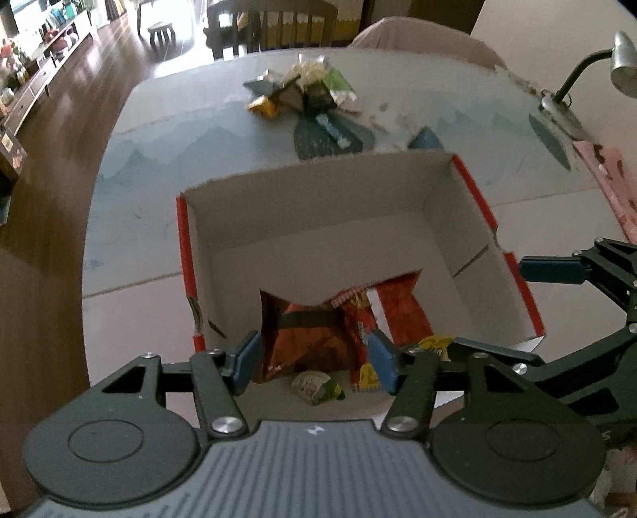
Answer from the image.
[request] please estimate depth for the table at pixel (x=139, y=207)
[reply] around 33.8 cm
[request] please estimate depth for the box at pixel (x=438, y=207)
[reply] around 33.1 cm
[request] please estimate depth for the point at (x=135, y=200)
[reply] around 34.1 cm
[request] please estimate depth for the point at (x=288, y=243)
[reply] around 32.9 cm
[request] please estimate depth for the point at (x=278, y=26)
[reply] around 138.1 cm
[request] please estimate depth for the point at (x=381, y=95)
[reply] around 47.4 cm
